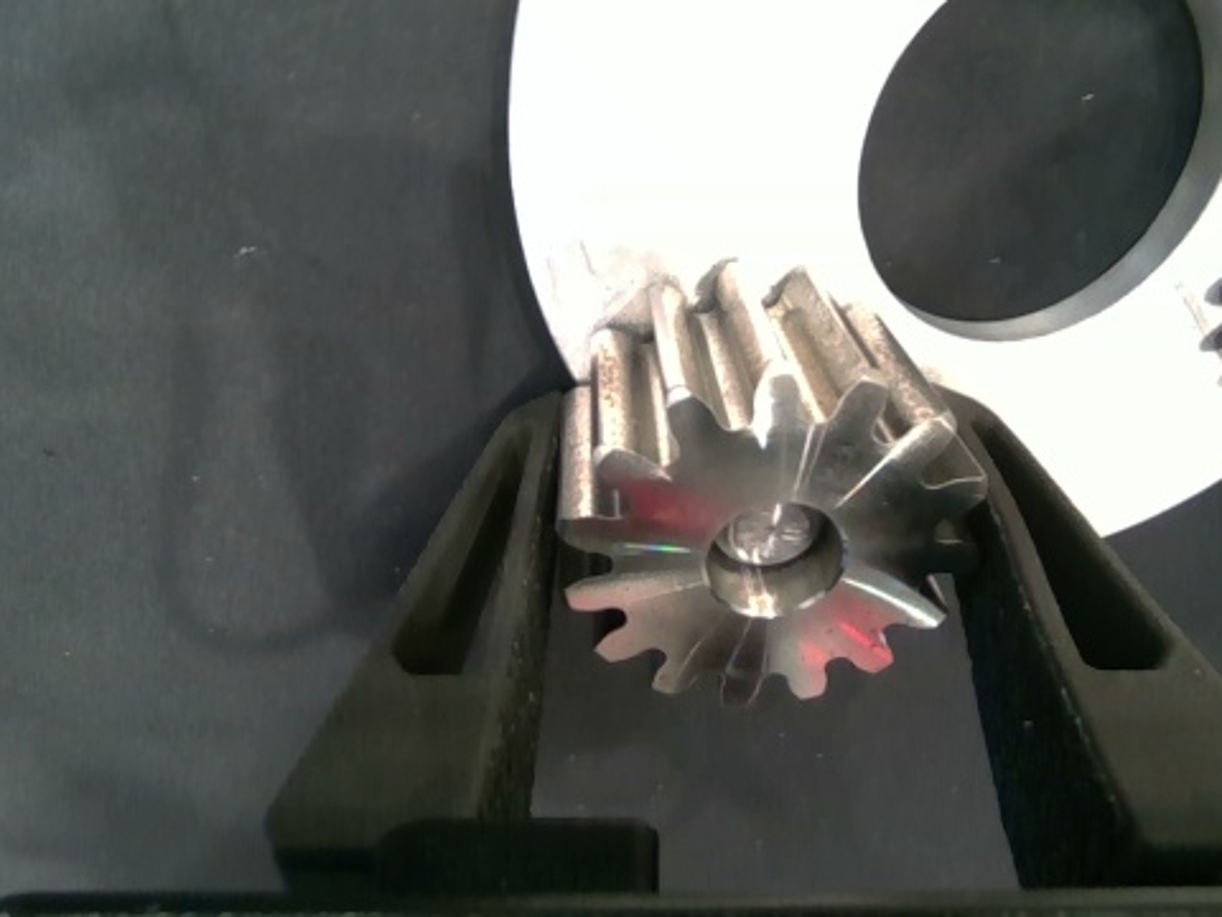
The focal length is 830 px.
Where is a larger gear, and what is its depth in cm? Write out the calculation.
Location: (770, 485)
Opposite edges: (564, 474), (981, 498)
Span in pixels = √((981 − 564)² + (498 − 474)²) = 418 px
Physical span ≈ 4.8 cm
Depth = focal length × physical span / span in pixels = 830 × 4.8 / 418 = 9.5 cm
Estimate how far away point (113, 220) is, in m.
0.105
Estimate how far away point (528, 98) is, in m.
0.098
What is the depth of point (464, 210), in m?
0.107
